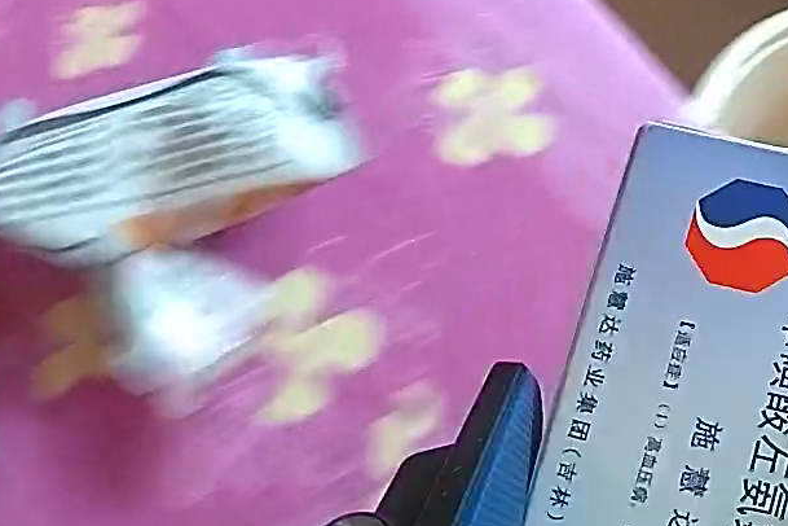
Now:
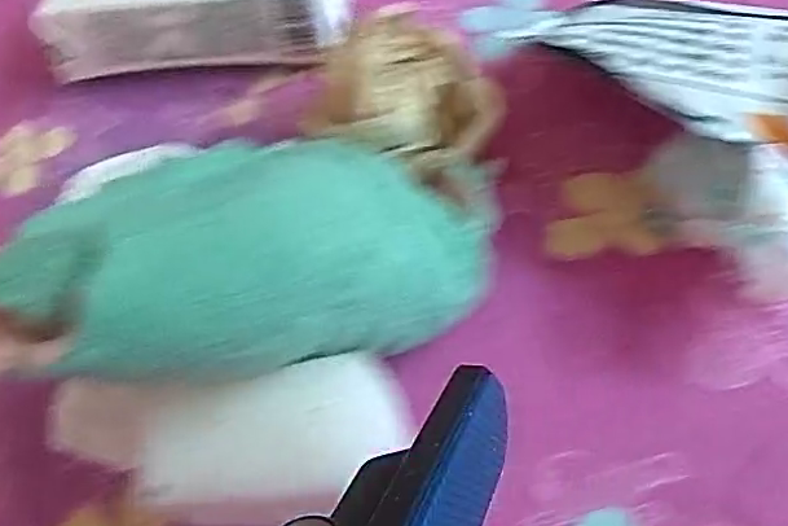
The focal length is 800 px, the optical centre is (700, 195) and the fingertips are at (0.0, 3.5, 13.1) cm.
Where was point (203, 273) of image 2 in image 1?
out of view
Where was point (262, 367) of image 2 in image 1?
out of view
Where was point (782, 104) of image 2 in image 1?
[145, 202]
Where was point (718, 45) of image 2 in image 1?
[82, 161]
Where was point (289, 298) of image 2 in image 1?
out of view
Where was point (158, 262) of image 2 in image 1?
out of view
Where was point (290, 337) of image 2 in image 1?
out of view
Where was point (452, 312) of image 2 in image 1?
out of view
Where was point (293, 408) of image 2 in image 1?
out of view
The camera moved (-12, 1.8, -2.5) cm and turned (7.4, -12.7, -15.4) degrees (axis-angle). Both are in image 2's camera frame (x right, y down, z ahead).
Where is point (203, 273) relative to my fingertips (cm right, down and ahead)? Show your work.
Match in image 1: out of view, so can't triangulate
Depth by eye ≈ 12.2 cm
Right of the camera ≈ -8.9 cm
Down from the camera ≈ 1.4 cm
From the fingertips = (right, down, depth) - fingertips = (-8.9, 1.4, 12.2) - (0.0, 3.5, 13.1) = (-8.9, -2.1, -0.9) cm
If I closed now, would that point be between the fingertips? no
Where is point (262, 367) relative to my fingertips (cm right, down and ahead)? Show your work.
Match in image 1: out of view, so can't triangulate
Depth by eye ≈ 14.0 cm
Right of the camera ≈ -8.8 cm
Down from the camera ≈ 3.4 cm
From the fingertips = (right, down, depth) - fingertips = (-8.8, 3.4, 14.0) - (0.0, 3.5, 13.1) = (-8.8, -0.1, 0.9) cm
If I closed now, would that point be between the fingertips? no
